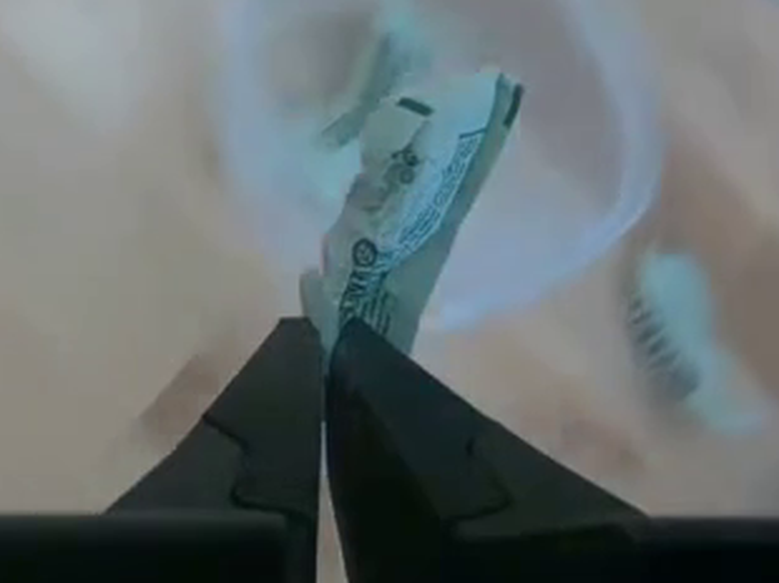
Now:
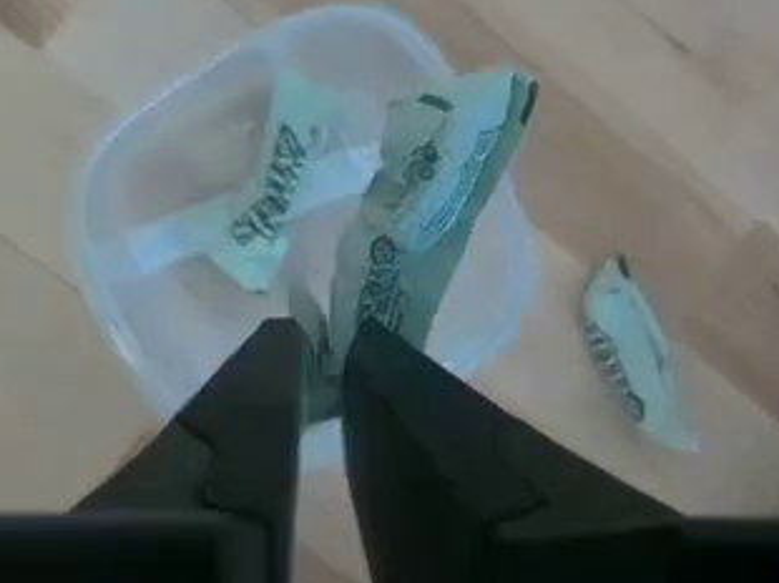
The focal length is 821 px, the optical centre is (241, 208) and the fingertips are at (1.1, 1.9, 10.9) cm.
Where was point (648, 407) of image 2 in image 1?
[698, 380]
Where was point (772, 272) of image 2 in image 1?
out of view
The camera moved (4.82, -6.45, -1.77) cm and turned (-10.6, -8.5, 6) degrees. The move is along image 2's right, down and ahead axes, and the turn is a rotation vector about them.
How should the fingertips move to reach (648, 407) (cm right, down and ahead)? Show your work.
In image 1: (698, 380)
Lens distortion: small
With the camera's turn undone = (698, 380) rotated by (10.6, 8.5, -6) degrees = (873, 176)
Shift in y = 176 - 407 = -231 px
Pixels from centre = 176 - 208 = -32 px
Depth = (focal length * move down - pixels from centre * move ahead) / shift = (821 * (-6.45) - (-32) * (-1.77)) / (-231) = (-5295.45 - 56.64) / (-231) = -5352.09 / (-231) = 23.2 cm
Right of the camera = (x - centre x) * depth / focal length = (648 - 241) * 23.2 / 821 = 11.5 cm
Down from the camera = (y - centre y) * depth / focal length = (407 - 208) * 23.2 / 821 = 5.6 cm
Offset = (right, down, depth) - fingertips = (11.5, 5.6, 23.2) - (1.1, 1.9, 10.9) = (10.4, 3.7, 12.3) cm
Between the fingers? no
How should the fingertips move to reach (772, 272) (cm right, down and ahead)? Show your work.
In image 1: out of view, so can't triangulate
Depth ~ 24.6 cm
Right of the camera ~ 16.1 cm
Down from the camera ~ 1.9 cm
Offset = (right, down, depth) - fingertips = (16.1, 1.9, 24.6) - (1.1, 1.9, 10.9) = (15.0, 0.0, 13.7) cm
Between the fingers? no
